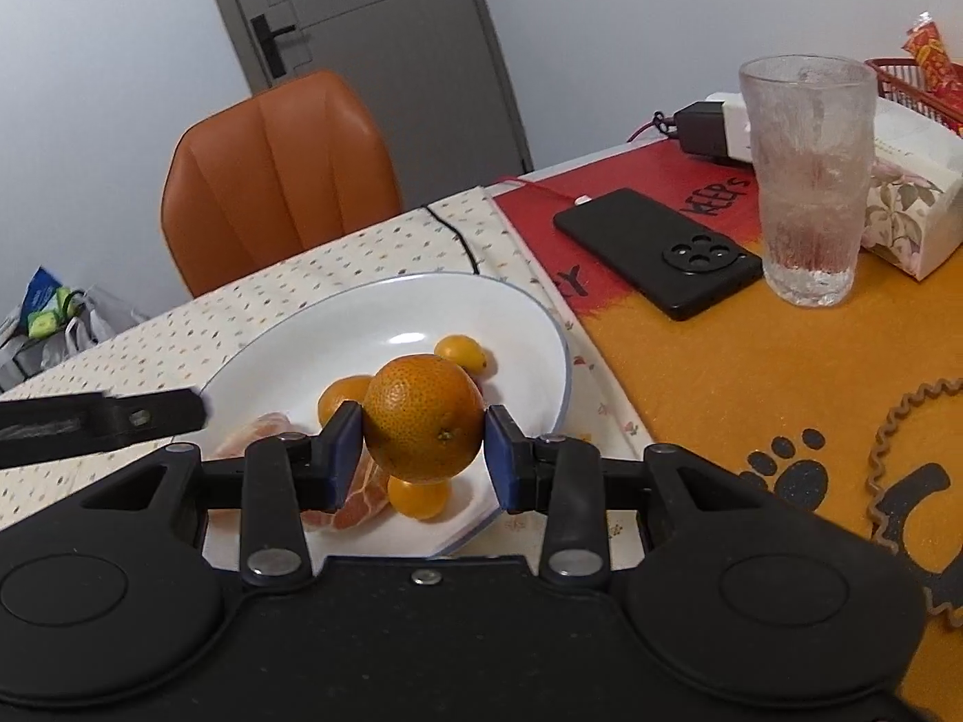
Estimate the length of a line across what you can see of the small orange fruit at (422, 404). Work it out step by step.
True span ≈ 3.4 cm
Edge pixels: (420, 354), (426, 482)
Apparent span = √((426 − 420)² + (482 − 354)²) = 128 px
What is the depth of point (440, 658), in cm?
4.2
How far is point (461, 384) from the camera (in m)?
0.13
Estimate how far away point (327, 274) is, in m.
0.46
